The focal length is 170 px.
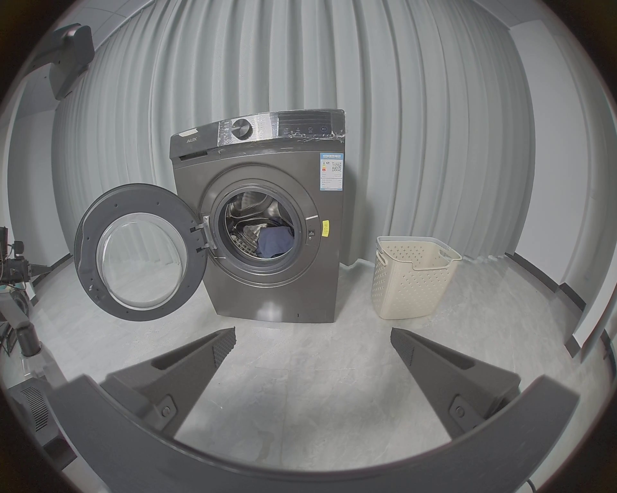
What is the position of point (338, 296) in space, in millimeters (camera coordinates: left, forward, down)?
(-171, 938, 287)

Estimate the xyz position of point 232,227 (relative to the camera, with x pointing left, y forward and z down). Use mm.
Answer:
(402, 827, -101)

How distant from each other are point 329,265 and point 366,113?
91.8 cm

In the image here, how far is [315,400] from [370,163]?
1.231 meters

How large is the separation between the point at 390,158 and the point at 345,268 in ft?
2.624

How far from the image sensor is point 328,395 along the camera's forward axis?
45.6 cm

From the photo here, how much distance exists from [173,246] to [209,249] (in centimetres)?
19.1

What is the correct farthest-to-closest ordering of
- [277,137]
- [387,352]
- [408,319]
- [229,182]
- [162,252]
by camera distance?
1. [162,252]
2. [408,319]
3. [387,352]
4. [229,182]
5. [277,137]

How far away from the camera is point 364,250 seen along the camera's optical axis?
1.222 m

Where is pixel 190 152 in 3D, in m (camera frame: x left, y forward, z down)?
(0.387, 0.429, -0.305)

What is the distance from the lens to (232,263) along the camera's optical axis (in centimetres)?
62.4

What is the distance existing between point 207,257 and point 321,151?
550 millimetres

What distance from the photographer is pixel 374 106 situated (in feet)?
2.590

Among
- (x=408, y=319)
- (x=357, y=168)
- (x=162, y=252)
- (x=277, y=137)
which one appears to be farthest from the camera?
(x=162, y=252)

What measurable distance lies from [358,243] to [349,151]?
610 mm

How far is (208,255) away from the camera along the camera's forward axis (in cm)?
60.4

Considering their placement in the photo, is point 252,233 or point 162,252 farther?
point 162,252

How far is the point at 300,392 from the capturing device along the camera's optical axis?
0.468 m

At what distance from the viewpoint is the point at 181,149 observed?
1.395 ft

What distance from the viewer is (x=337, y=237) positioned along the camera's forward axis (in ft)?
1.804

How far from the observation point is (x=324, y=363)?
572 millimetres

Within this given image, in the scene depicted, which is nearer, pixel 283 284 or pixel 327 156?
pixel 327 156
